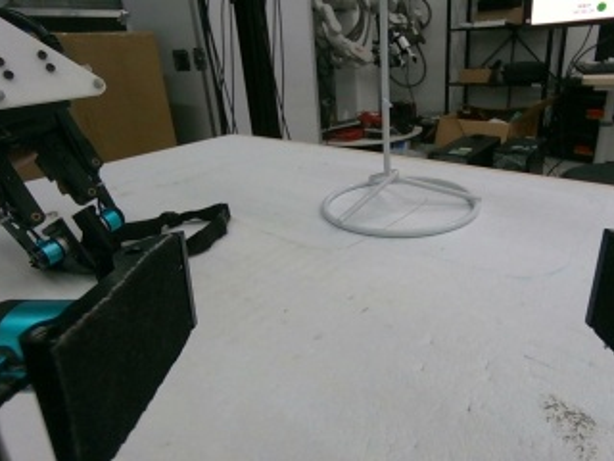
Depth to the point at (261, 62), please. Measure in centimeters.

around 148.8 cm

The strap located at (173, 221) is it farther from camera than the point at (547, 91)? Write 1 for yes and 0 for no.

0

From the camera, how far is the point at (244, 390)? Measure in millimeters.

around 187 mm

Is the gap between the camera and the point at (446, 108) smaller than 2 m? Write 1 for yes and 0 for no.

0

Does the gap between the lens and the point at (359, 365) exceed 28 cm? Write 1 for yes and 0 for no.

0

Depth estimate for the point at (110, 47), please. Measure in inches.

around 73.2 in

